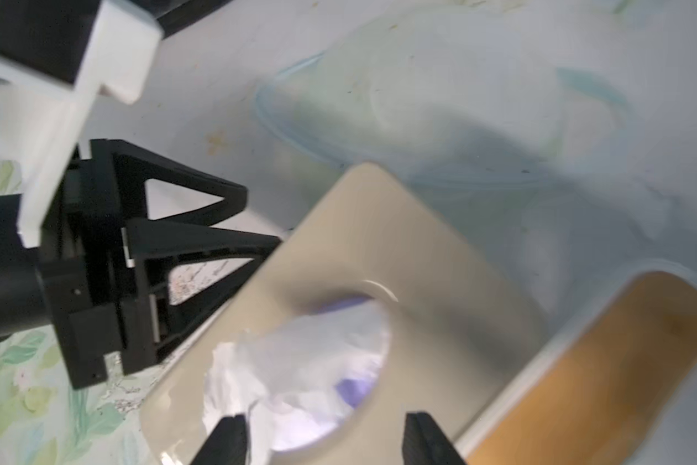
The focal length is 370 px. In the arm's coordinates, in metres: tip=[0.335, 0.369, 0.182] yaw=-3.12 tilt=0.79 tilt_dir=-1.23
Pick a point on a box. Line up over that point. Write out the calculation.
Box: at (382, 247)
Where the gripper would land: (362, 390)
Gap right in the image ≈ 0.011 m
Gap up in the image ≈ 0.056 m
Image right, in the arm's axes = (cos(yaw), sin(yaw)) = (cos(-3.12), sin(-3.12)) = (-1.000, -0.022)
Image up, in the arm's axes = (-sin(yaw), cos(yaw)) = (0.022, -1.000)
Move = gap right × image right + gap up × image up = 0.011 × (-1.000, -0.022) + 0.056 × (0.022, -1.000) = (-0.010, -0.056) m
Goal = tip + move = (0.335, 0.369) + (-0.010, -0.056) = (0.325, 0.313) m
Distance to move = √((-0.010)² + (-0.056)²) = 0.057 m
Already lined up (within 0.02 m)? 0.057 ≥ 0.02, so no
